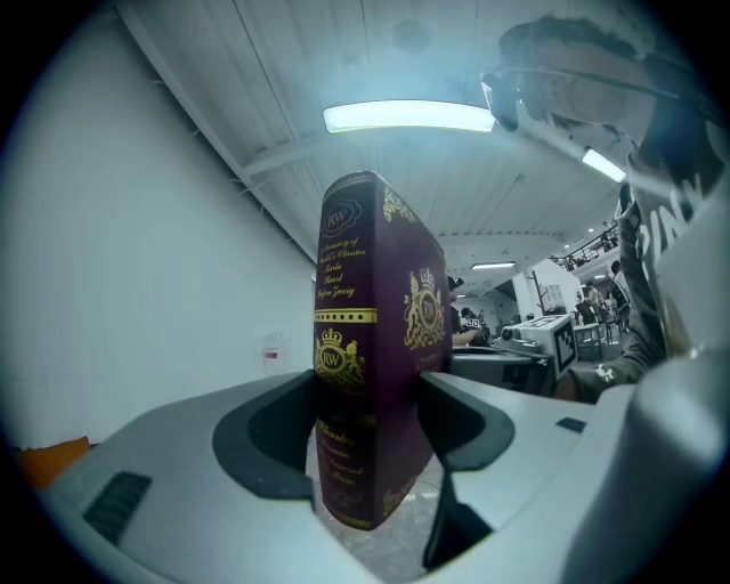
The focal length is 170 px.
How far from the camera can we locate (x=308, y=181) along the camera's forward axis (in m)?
1.664

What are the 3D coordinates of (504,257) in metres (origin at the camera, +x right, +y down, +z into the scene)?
(3.692, -0.923, 3.836)

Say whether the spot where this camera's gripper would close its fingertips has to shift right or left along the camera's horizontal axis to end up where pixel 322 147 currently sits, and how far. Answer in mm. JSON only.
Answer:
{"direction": "left", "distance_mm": 368}

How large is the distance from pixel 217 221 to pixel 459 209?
2.932m

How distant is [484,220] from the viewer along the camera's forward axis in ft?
8.070

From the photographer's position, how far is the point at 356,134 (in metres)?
1.081

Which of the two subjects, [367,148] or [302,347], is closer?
[367,148]

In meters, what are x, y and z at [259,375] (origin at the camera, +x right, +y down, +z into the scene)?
(-1.122, 0.886, 1.532)

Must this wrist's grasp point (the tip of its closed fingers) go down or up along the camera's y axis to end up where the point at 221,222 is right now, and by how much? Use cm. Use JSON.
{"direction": "up", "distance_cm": 66.7}

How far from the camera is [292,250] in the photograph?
8.338 feet

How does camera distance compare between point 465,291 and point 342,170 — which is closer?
point 342,170

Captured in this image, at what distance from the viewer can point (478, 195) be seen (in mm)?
1918

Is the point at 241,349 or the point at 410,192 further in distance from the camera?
the point at 410,192

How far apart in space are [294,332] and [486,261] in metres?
4.843

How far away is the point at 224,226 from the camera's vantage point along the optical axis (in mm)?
1239

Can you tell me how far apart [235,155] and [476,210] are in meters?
3.039

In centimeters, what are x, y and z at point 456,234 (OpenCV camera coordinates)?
(166.0, -105.6, 287.1)

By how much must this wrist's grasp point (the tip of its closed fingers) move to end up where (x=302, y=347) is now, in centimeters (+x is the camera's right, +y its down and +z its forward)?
(-103.5, 84.8, 250.5)

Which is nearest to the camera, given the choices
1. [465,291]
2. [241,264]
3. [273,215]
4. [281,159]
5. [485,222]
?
[281,159]

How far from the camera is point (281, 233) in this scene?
2225 mm

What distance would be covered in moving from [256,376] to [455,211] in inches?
130.36

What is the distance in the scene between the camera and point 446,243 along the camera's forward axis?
290.9 centimetres

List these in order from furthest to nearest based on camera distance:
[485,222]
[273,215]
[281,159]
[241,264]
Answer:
[485,222]
[273,215]
[241,264]
[281,159]

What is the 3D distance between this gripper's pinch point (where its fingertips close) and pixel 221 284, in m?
1.680

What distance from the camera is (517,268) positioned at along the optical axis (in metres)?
4.351

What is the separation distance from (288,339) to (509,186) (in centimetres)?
335.1

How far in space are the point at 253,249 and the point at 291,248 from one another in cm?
87.1
